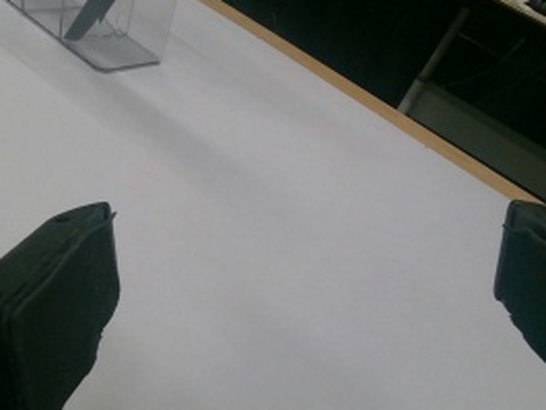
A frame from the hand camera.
Question: hey which is further back, pixel x=79, y=114 or pixel x=439, y=390
Answer: pixel x=79, y=114

Question: From the camera's viewpoint, is pixel x=287, y=25 closer in than pixel x=58, y=155?
Answer: no

Question: Can you estimate how far pixel x=79, y=114 is from pixel x=439, y=390? No need to be exact.
Answer: approximately 24 cm

Question: Quick sanity check: pixel x=287, y=7 more than 210 cm out from the camera?
Answer: no

